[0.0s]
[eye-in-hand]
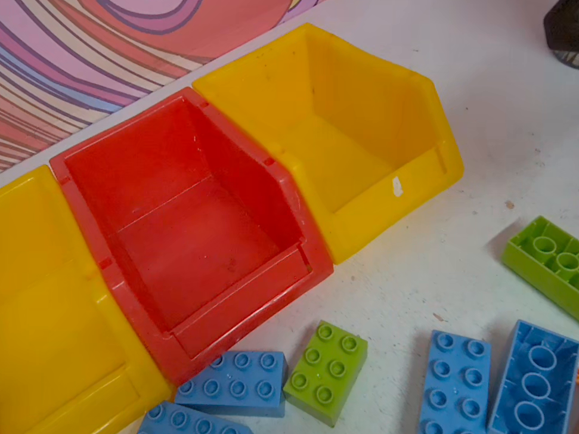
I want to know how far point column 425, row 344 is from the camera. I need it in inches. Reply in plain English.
The distance from the camera to point column 425, row 344 comes out to 9.7 inches.
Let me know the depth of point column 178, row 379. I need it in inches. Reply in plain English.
The estimated depth of point column 178, row 379 from the camera is 8.7 inches.
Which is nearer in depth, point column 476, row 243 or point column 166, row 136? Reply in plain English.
Of point column 476, row 243 and point column 166, row 136, the lower depth value goes to point column 476, row 243.
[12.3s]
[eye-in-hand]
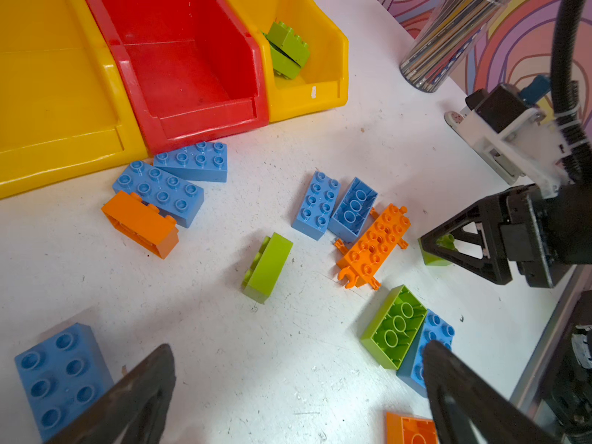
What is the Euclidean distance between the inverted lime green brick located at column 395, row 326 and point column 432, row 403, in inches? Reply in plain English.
The actual distance between the inverted lime green brick located at column 395, row 326 and point column 432, row 403 is close to 5.6 inches.
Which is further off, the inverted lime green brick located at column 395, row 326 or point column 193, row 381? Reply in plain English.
Of the inverted lime green brick located at column 395, row 326 and point column 193, row 381, the more remote from the camera is the inverted lime green brick located at column 395, row 326.
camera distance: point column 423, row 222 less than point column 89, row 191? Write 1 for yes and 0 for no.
0
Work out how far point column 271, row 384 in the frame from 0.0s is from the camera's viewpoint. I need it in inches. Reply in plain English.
The z-distance from the camera to point column 271, row 384 in the frame from 0.0s is 8.7 inches.
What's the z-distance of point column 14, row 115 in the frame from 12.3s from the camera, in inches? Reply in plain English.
The camera depth at point column 14, row 115 in the frame from 12.3s is 8.4 inches.
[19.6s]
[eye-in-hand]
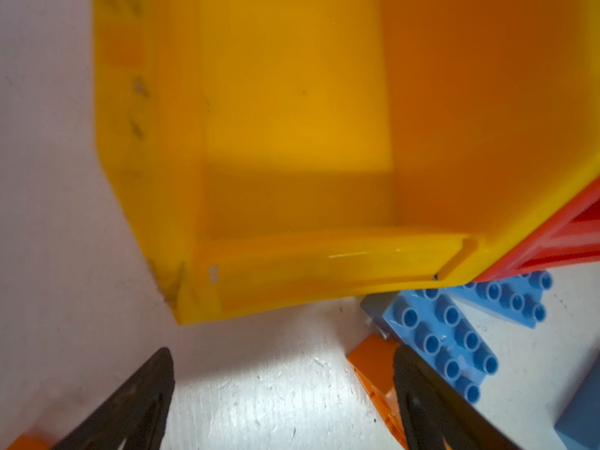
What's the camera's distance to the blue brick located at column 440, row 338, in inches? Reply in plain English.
The image puts the blue brick located at column 440, row 338 at a depth of 5.0 inches.
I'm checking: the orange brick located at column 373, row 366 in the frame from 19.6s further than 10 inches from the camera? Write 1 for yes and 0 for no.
0
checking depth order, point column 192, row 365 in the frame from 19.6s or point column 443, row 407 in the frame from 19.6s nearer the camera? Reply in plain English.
Comparing how far point column 192, row 365 in the frame from 19.6s and point column 443, row 407 in the frame from 19.6s are from the camera, the nearer is point column 443, row 407 in the frame from 19.6s.
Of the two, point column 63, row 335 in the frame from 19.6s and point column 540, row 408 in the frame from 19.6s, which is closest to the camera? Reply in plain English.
Measured from the camera, the closer of point column 63, row 335 in the frame from 19.6s and point column 540, row 408 in the frame from 19.6s is point column 63, row 335 in the frame from 19.6s.
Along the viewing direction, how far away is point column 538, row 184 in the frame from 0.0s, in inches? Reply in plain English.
The z-distance from the camera to point column 538, row 184 in the frame from 0.0s is 12.5 inches.
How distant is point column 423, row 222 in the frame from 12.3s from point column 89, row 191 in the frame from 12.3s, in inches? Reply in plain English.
Straight-line distance, point column 89, row 191 in the frame from 12.3s to point column 423, row 222 in the frame from 12.3s: 14.0 inches.
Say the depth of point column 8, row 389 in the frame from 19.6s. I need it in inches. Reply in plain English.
Relative to the camera, point column 8, row 389 in the frame from 19.6s sits at a depth of 3.5 inches.
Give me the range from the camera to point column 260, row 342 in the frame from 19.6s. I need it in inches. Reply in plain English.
The distance between the lens and point column 260, row 342 in the frame from 19.6s is 4.7 inches.
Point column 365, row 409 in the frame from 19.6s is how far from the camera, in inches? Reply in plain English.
The z-distance from the camera to point column 365, row 409 in the frame from 19.6s is 5.3 inches.
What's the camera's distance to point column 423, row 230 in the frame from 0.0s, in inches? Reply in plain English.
The camera depth at point column 423, row 230 in the frame from 0.0s is 12.0 inches.
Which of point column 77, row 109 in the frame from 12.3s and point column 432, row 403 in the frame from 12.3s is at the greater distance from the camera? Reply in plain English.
Of point column 77, row 109 in the frame from 12.3s and point column 432, row 403 in the frame from 12.3s, the camera is farther from point column 77, row 109 in the frame from 12.3s.
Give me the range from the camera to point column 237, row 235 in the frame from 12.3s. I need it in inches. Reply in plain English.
The camera sees point column 237, row 235 in the frame from 12.3s at a depth of 9.2 inches.
